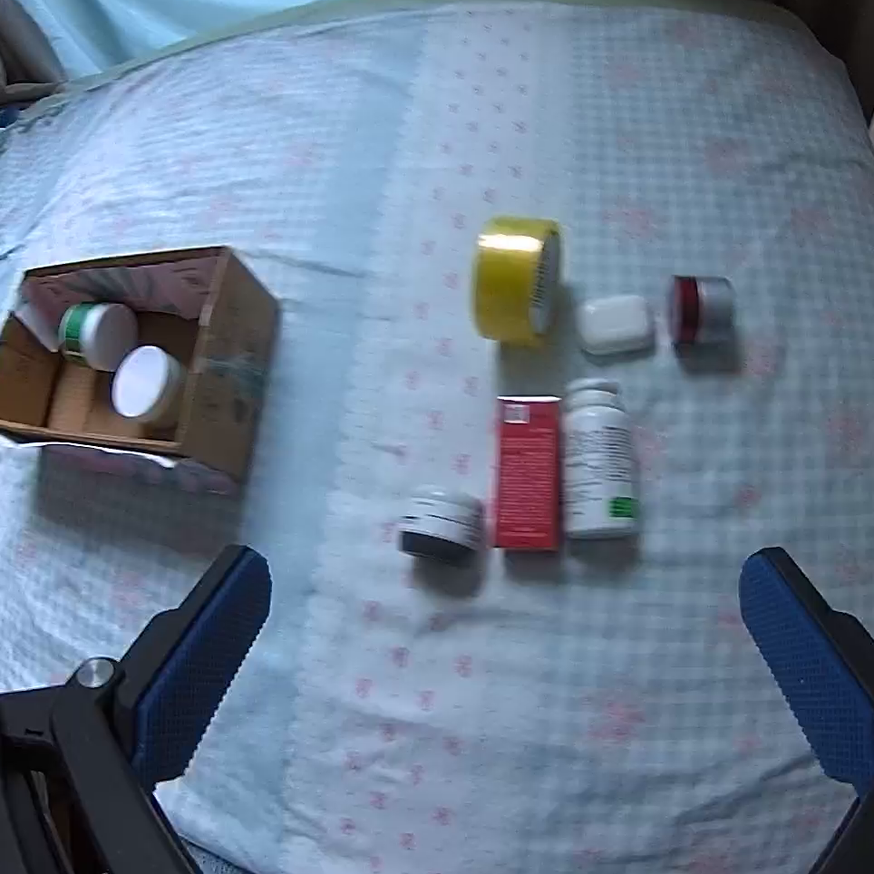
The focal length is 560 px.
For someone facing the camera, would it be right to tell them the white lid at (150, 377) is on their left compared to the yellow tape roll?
no
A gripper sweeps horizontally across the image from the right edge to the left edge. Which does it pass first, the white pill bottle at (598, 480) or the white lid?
the white pill bottle
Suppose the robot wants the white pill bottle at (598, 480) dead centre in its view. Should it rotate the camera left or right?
right
